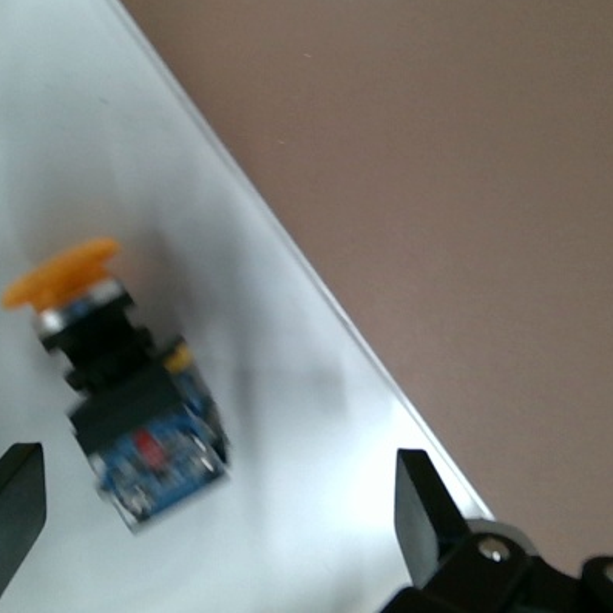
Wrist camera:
Checking: how far is the orange cap at <77, 269> from my camera right now?
A. 38.7 centimetres
B. 18.3 centimetres
C. 8.6 centimetres
B
sideways + vertical offset from gripper axis to the orange cap at <77, 269>
A. left: 4.6 centimetres; down: 5.0 centimetres
B. right: 4.6 centimetres; up: 5.0 centimetres
C. right: 4.6 centimetres; down: 5.0 centimetres
D. left: 4.6 centimetres; up: 5.0 centimetres
D
